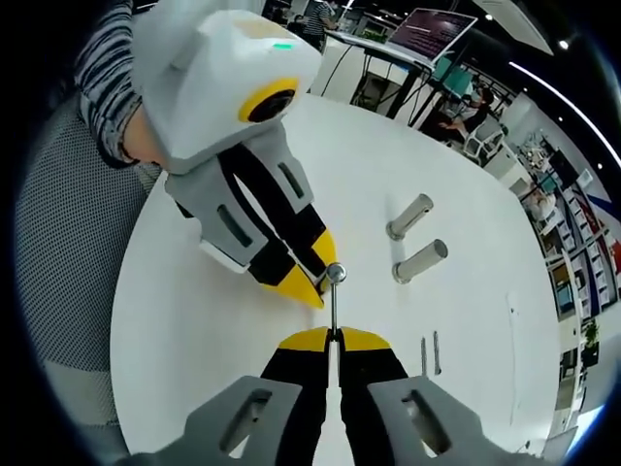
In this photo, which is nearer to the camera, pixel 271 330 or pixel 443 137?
pixel 271 330

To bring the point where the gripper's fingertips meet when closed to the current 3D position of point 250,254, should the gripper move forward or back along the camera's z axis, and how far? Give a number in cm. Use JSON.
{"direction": "back", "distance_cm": 1.8}

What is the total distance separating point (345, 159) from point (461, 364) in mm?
325

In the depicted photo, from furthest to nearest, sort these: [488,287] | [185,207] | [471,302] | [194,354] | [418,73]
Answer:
[418,73] → [488,287] → [471,302] → [194,354] → [185,207]

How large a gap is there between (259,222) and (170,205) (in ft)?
0.460

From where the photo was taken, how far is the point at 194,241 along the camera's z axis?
0.541 ft

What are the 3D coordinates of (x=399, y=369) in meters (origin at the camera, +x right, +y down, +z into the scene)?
(0.030, 0.052, 0.064)

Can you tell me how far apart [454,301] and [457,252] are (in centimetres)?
8.2

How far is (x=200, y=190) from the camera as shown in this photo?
0.290 feet

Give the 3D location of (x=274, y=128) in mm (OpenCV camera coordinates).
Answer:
(-31, -69, 115)

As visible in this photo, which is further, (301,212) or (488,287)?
(488,287)

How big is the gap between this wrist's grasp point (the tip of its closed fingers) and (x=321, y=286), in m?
0.031

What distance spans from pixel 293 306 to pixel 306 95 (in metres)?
0.426

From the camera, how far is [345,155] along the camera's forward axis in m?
0.290

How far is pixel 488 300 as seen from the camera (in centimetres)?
23.9

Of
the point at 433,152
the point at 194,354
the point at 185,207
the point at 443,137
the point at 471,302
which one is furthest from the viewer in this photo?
the point at 443,137

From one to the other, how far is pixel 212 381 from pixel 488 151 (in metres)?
3.654

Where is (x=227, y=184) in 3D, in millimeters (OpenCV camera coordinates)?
(-51, -28, 99)

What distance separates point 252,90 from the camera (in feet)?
0.170

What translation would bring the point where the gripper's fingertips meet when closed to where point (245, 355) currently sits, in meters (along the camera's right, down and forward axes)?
(-0.064, 0.031, 0.008)

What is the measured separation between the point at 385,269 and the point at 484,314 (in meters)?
0.198

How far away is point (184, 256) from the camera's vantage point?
0.155m

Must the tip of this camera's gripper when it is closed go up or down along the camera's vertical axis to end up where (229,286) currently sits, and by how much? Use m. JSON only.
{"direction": "up", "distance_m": 0.020}

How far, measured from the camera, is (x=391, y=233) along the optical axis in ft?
0.767

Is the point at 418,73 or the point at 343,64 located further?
the point at 343,64

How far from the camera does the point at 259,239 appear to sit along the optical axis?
0.111m

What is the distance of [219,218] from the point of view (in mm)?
97
